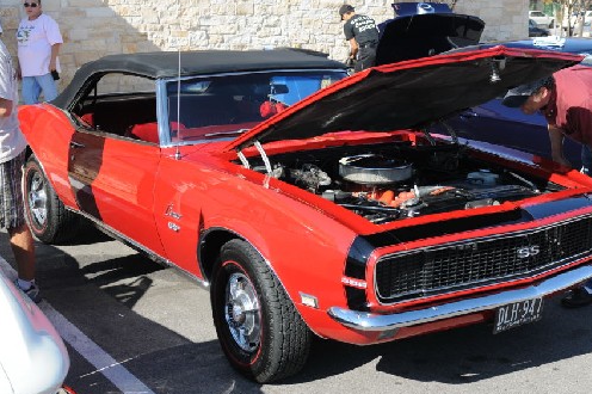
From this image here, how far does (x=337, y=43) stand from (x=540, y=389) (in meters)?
12.7

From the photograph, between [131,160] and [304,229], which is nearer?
[304,229]

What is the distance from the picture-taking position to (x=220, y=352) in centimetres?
449

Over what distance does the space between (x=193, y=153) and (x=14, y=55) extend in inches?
379

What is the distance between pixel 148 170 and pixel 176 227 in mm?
460

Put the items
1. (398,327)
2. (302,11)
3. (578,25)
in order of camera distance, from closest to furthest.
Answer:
1. (398,327)
2. (302,11)
3. (578,25)

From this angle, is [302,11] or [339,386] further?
[302,11]

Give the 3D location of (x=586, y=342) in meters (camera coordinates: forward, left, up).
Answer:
(4.55, -1.60, -0.80)

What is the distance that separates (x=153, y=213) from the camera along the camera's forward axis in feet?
15.5

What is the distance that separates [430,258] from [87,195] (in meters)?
2.72

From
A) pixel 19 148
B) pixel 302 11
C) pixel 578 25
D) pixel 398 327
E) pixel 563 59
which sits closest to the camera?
pixel 398 327

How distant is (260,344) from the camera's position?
394cm

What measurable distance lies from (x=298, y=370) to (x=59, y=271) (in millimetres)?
2607

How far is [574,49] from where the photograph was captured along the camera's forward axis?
6490 millimetres

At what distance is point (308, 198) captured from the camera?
389 cm

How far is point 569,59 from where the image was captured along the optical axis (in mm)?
4150

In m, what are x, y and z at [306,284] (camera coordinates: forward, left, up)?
(3.64, -0.04, -0.38)

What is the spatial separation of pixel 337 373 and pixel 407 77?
1528 mm

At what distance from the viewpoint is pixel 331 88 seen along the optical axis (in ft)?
13.1

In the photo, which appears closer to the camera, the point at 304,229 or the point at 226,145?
the point at 304,229

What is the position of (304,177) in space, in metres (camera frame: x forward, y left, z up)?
(4.41, -0.05, 0.10)

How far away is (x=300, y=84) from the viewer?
5.41m

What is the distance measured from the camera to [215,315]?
170 inches
